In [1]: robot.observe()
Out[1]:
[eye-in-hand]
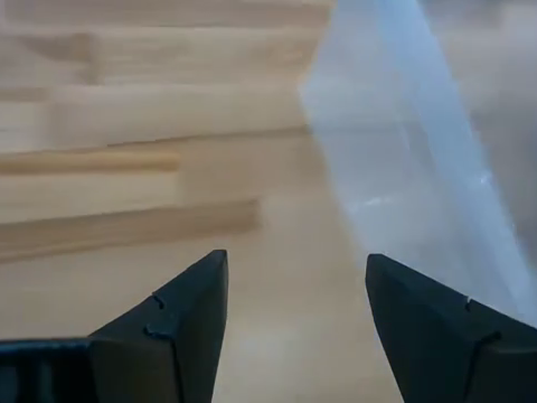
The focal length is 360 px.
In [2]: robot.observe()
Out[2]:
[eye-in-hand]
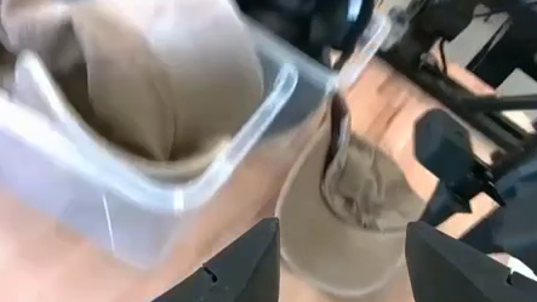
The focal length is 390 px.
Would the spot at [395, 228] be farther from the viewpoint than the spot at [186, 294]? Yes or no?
Yes.
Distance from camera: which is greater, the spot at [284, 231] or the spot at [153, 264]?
Looks like the spot at [284, 231].
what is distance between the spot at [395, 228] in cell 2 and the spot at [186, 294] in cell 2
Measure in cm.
Best guess: 41 cm.
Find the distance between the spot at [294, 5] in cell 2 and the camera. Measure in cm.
The spot at [294, 5] in cell 2 sits about 45 cm away.
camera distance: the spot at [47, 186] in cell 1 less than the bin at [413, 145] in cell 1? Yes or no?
Yes.
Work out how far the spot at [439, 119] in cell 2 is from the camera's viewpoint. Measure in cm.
Somewhere near 28 cm.
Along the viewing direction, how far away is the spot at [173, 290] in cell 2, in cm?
About 7 cm.
